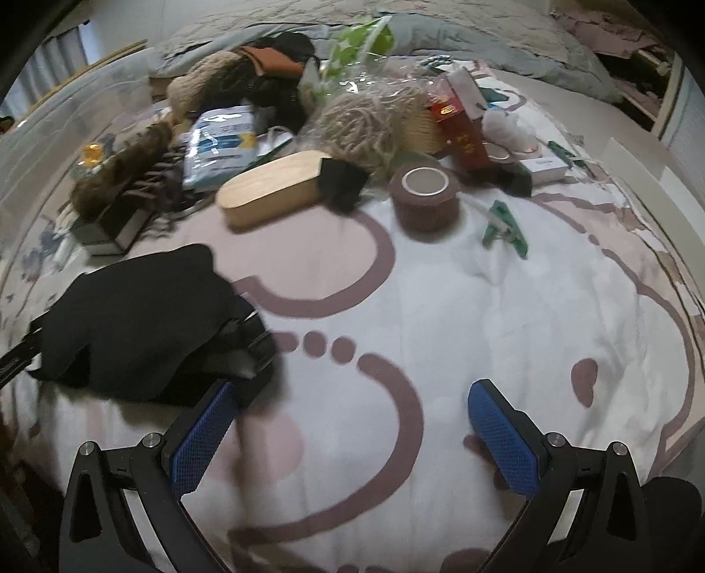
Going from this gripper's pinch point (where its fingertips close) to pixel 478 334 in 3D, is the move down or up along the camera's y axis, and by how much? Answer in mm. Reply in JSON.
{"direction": "up", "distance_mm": 21}

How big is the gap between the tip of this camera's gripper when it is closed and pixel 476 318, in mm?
69

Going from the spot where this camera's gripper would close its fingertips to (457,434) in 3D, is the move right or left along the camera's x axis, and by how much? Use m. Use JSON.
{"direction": "right", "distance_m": 0.044}

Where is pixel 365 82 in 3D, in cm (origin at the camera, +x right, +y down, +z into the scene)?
(0.8, -18.0, 16.9)

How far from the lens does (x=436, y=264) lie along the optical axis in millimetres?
153

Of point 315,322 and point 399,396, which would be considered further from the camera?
point 315,322

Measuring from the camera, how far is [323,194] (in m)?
0.177

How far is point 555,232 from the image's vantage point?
0.522 ft

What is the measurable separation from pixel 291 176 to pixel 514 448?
20.1 cm

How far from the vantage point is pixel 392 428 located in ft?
0.362

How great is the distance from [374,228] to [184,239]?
0.146 m

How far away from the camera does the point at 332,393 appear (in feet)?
0.395

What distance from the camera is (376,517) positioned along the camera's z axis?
3.56 inches

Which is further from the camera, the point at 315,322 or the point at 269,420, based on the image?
the point at 315,322

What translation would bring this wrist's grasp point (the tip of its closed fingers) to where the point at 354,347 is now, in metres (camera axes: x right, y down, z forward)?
(-0.001, -0.015, 0.002)

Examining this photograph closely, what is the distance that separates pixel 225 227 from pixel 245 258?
1.68 inches

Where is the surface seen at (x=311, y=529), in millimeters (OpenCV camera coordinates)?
(-19, 101, 89)

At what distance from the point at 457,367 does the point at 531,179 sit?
173mm

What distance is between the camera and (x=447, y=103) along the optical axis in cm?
15.4

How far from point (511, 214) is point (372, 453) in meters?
0.183

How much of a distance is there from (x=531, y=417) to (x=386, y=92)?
0.742 ft

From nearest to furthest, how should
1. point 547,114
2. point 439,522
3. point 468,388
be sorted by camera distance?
1. point 439,522
2. point 468,388
3. point 547,114

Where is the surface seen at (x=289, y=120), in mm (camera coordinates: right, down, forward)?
(-65, -182, 222)

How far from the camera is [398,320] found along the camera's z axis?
136 millimetres

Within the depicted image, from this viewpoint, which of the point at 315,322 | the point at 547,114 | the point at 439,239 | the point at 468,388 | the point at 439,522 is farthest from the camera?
the point at 547,114

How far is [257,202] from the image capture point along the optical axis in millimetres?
171

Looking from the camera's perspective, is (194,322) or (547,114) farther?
(547,114)
